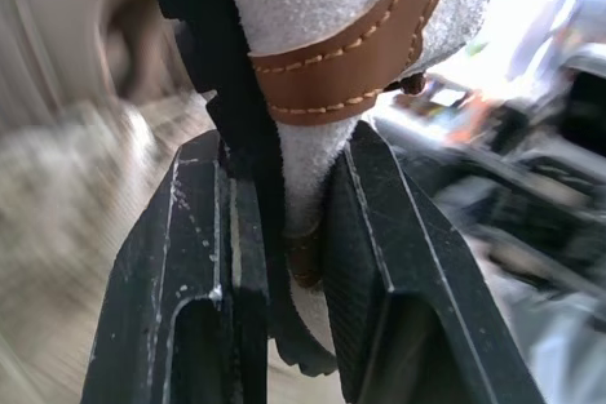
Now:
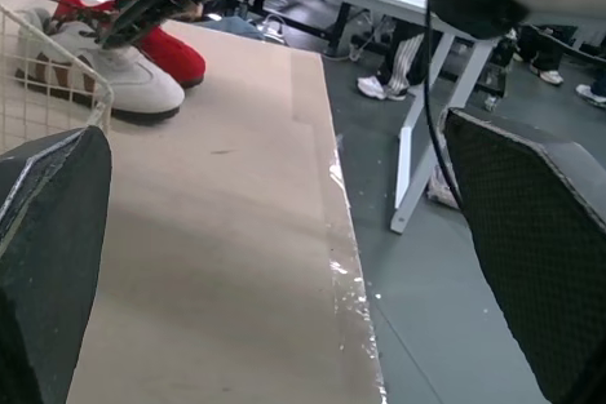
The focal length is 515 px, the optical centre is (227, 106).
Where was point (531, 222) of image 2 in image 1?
on the gripper
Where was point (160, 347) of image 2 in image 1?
out of view
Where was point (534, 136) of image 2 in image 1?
on the gripper
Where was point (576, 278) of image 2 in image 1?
on the gripper
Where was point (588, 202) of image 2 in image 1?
on the gripper
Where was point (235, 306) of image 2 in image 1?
out of view
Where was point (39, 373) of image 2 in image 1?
on the gripper
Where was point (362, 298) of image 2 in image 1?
out of view
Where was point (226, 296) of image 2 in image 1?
out of view
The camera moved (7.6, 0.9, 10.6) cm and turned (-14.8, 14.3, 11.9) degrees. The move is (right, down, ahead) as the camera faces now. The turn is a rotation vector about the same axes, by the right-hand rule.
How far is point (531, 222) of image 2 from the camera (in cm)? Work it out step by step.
Same point in image 1: it moves with the camera, so can't triangulate
Depth ~ 7.3 cm
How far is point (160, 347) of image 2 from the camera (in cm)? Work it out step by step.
Same point in image 1: out of view, so can't triangulate
Depth ~ 26.3 cm
